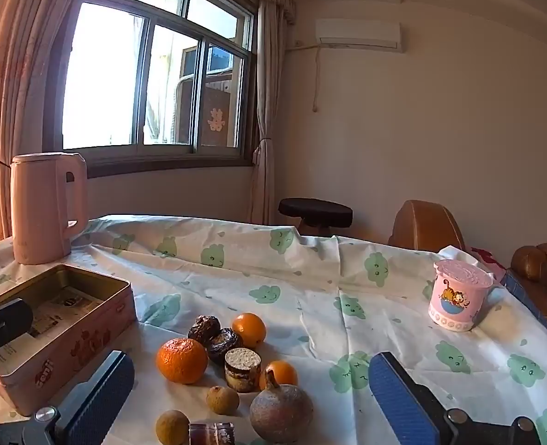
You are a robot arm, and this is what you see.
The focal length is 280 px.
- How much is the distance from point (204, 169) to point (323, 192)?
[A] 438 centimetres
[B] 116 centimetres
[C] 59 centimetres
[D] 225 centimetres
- B
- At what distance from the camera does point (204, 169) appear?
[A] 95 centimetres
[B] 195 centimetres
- B
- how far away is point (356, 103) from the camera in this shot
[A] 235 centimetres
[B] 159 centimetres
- A
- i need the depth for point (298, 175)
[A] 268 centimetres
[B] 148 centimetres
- A
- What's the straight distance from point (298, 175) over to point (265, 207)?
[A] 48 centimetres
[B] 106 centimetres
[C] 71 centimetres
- A
